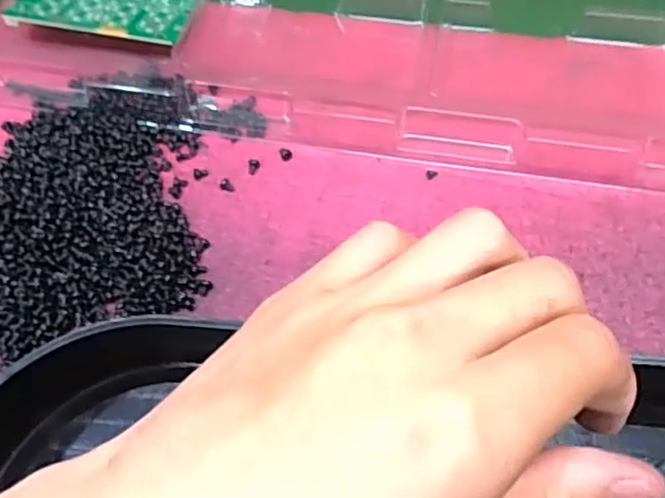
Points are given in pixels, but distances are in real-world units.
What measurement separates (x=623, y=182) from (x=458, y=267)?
159mm

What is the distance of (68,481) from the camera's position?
154mm

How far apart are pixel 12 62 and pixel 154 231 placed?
0.435 ft

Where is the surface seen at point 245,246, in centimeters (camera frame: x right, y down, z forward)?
(-3.7, -0.1, 28.2)

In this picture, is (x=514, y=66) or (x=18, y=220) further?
(x=514, y=66)

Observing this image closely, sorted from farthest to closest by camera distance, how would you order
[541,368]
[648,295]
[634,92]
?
[634,92]
[648,295]
[541,368]

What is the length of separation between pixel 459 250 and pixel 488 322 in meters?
0.022

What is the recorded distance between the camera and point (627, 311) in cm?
26.5

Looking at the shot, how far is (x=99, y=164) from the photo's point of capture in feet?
0.954

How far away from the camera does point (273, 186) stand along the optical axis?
11.62 inches

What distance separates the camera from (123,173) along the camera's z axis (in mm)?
293

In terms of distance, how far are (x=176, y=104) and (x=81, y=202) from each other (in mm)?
67

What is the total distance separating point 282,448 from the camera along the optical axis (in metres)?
0.141

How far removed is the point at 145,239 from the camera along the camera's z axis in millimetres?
277

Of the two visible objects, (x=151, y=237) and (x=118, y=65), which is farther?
(x=118, y=65)

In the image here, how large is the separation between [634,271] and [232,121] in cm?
18.3

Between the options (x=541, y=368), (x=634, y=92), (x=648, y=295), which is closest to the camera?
(x=541, y=368)

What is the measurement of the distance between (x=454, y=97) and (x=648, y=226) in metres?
0.100

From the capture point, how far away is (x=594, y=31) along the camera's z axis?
0.334 metres

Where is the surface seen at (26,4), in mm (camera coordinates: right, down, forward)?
(-157, -125, 329)

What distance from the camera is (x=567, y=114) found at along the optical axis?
0.309m

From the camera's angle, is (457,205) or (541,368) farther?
(457,205)

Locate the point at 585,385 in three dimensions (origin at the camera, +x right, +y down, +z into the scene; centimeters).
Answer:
(5.3, 2.9, 14.7)
